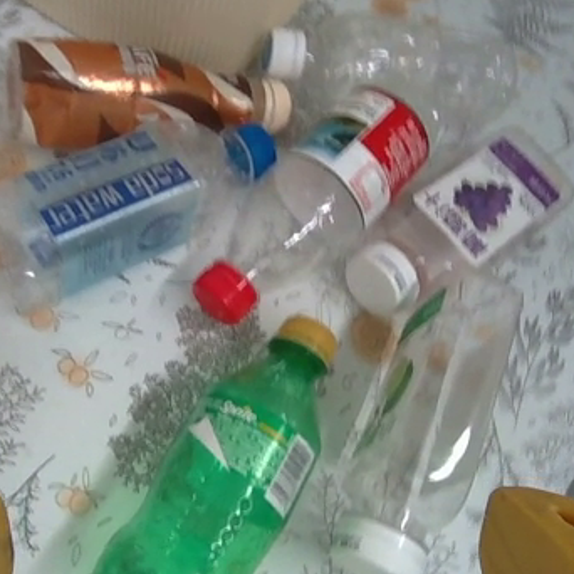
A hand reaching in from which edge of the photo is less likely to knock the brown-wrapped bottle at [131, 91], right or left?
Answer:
right
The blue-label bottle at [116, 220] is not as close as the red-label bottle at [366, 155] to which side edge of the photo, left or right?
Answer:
right
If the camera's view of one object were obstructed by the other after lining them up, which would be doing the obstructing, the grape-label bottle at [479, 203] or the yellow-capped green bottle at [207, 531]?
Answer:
the yellow-capped green bottle
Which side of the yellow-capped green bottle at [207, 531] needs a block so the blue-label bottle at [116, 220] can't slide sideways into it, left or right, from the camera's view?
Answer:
left
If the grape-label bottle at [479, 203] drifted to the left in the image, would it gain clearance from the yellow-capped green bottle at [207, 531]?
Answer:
no
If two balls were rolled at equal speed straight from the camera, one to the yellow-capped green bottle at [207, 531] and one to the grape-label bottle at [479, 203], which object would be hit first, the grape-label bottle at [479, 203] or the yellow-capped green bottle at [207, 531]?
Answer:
the yellow-capped green bottle
